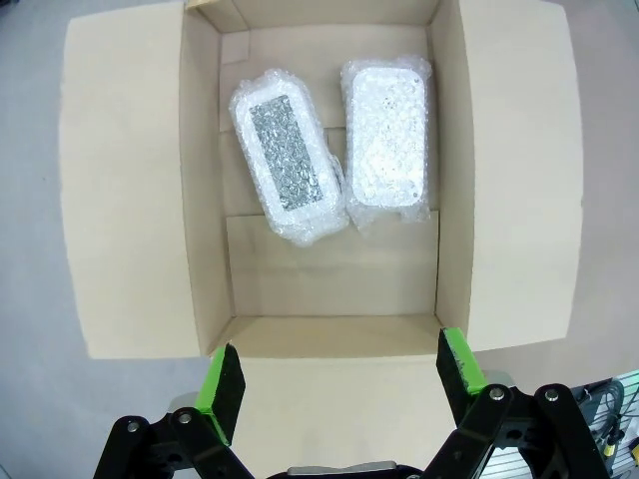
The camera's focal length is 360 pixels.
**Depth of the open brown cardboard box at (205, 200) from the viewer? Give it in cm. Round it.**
35 centimeters

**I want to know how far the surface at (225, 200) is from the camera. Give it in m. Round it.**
0.41 meters

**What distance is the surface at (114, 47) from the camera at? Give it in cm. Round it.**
26 centimeters

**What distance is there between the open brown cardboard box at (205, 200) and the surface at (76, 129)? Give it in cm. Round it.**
15 centimeters

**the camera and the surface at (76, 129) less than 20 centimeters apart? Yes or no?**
no

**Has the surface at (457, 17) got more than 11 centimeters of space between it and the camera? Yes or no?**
yes

